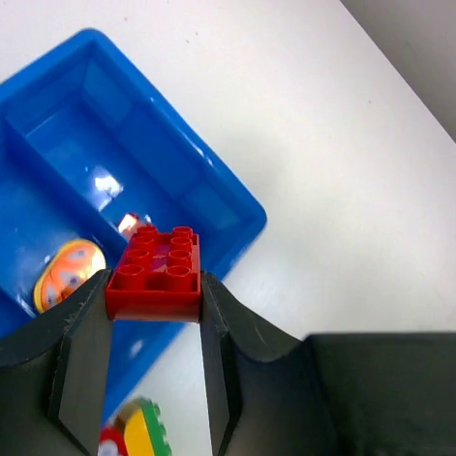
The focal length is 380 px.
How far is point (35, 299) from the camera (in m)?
0.27
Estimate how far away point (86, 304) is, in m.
0.11
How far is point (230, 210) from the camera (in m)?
0.30
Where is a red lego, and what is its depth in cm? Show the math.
Pixel: (155, 274)
Edge pixels: (114, 272), (200, 274)
Apparent size = sqrt((200 - 114)^2 + (274 - 272)^2) = 86 px
Real size ≈ 3.1 cm
Distance from the camera = focal length * real size / apparent size = 380 * 3.1 / 86 = 13.7 cm
